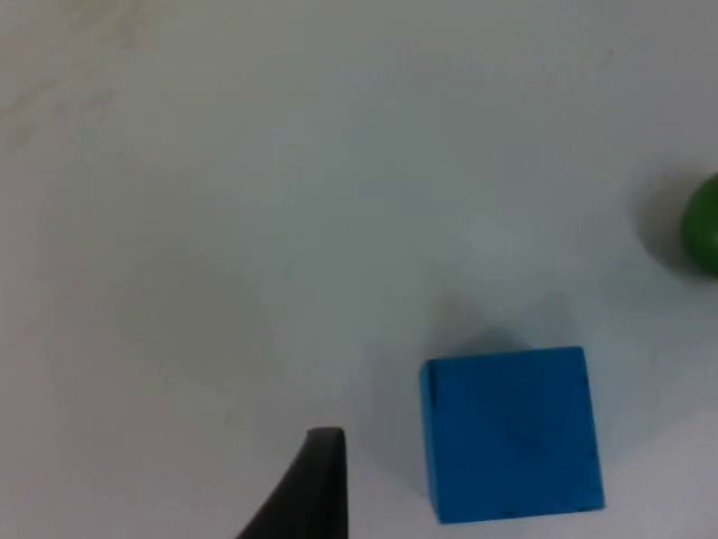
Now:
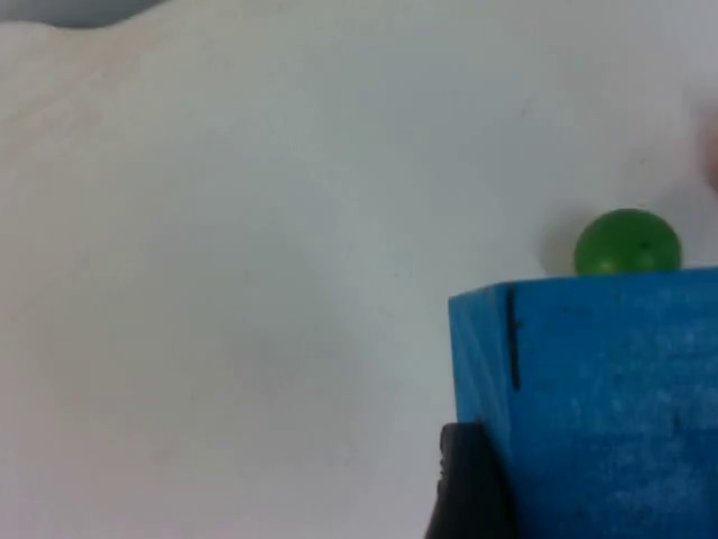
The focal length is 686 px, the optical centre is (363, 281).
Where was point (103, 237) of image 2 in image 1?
[99, 222]
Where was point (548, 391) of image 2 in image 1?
moved
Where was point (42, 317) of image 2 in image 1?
[34, 323]
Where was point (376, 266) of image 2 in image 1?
[430, 239]
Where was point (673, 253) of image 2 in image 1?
out of view
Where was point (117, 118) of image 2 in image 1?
[103, 72]
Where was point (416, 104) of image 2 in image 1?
[470, 29]
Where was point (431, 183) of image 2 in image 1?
[493, 130]
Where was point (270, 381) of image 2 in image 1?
[311, 387]
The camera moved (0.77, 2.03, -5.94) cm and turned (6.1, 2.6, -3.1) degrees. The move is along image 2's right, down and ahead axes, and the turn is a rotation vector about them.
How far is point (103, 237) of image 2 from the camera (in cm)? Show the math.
In image 1: (99, 222)
Lens distortion: small
With the camera's turn undone = (99, 222) rotated by (-6.1, -2.6, 3.1) degrees = (66, 280)
Shift in y = 280 − 237 = 43 px
Pixels from centre = 280 − 281 = -1 px
Depth = (focal length × move down − pixels from centre × move ahead) ÷ shift = (686 × 2.03 − (-1) × (-5.94)) ÷ 43 = (1392.58 − 5.94) ÷ 43 = 1386.64 ÷ 43 = 32.2 cm
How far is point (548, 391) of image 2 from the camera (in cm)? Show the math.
In image 1: it moved, so can't triangulate
Depth ≈ 9.1 cm
